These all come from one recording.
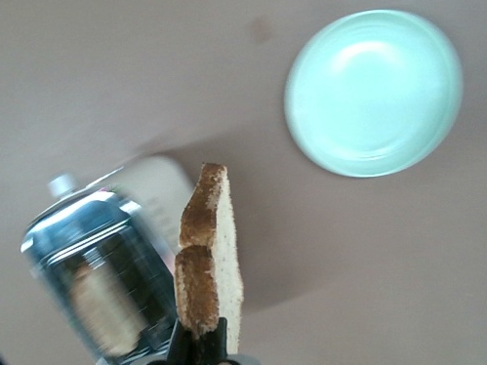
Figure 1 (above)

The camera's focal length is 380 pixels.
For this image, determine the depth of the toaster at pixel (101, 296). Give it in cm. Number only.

38.1

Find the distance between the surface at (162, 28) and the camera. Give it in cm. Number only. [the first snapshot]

49.5

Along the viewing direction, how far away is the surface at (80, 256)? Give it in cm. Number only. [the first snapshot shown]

38.9

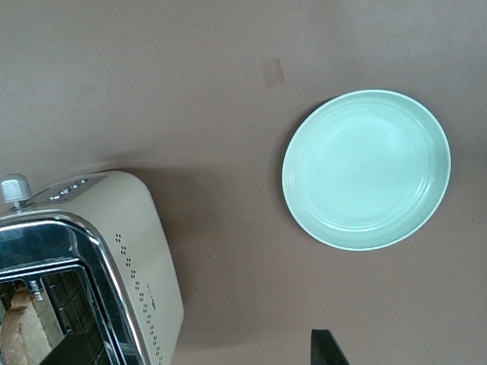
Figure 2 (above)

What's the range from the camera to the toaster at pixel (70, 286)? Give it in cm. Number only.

35.7

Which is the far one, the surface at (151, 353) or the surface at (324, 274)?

surface at (324, 274)

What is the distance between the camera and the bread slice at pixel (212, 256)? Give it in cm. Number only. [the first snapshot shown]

15.5

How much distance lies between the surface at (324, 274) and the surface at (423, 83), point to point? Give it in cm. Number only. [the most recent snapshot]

27.2

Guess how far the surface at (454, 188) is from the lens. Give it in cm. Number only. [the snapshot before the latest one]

51.7

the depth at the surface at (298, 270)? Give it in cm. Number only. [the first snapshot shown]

57.1

